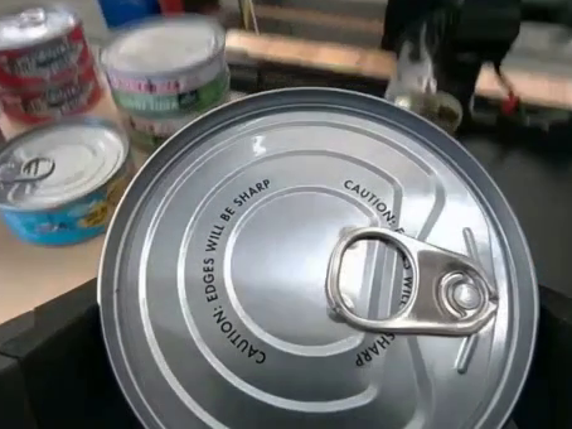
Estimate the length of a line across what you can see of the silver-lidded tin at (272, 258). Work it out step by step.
Actual span ≈ 8.6 cm
Opposite edges: (102, 258), (531, 258)
Apparent span = 531 − 102 = 429 px
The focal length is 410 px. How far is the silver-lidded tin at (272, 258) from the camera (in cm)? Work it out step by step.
Distance = focal length × actual span ÷ apparent span = 410 × 8.6 ÷ 429 = 8.2 cm
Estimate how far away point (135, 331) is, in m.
0.079
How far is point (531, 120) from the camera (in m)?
0.502
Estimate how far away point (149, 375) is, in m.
0.076
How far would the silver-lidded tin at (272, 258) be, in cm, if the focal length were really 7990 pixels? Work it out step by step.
Distance = focal length × actual span ÷ apparent span = 7990 × 8.6 ÷ 429 = 160.2 cm
